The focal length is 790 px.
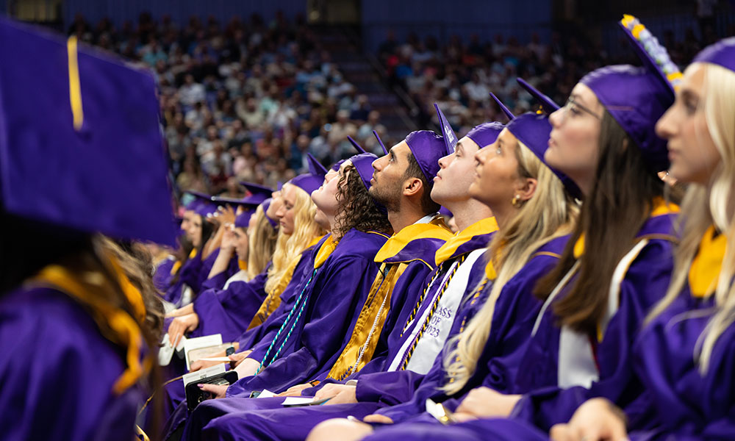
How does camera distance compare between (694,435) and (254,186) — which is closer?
(694,435)

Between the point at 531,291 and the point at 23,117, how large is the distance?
1473mm

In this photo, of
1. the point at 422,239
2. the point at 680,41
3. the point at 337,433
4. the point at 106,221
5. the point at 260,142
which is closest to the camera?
the point at 106,221

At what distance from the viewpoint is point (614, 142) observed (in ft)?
6.91

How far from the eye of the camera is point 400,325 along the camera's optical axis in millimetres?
3289

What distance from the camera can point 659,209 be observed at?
6.88 ft

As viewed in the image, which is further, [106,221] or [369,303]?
[369,303]

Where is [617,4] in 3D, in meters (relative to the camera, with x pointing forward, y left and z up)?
(19.80, -6.31, 5.46)

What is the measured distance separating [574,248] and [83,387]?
1.34m

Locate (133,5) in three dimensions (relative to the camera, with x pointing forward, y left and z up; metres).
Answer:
(19.14, 5.70, 5.24)

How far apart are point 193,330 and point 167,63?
1289cm

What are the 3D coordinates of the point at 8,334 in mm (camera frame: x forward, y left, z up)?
(1307, 597, -190)

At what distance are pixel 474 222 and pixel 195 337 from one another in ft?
9.71

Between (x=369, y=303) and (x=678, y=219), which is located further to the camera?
(x=369, y=303)

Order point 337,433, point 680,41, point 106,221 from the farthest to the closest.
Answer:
1. point 680,41
2. point 337,433
3. point 106,221

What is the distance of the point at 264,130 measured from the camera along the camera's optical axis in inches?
610

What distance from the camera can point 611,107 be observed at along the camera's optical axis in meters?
2.10

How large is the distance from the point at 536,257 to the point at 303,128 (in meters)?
13.1

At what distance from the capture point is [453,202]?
10.9 ft

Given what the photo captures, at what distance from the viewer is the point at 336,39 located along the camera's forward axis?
20.0 meters

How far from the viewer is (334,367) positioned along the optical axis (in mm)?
3613

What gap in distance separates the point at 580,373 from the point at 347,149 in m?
12.0

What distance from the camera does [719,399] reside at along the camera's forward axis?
1641 millimetres
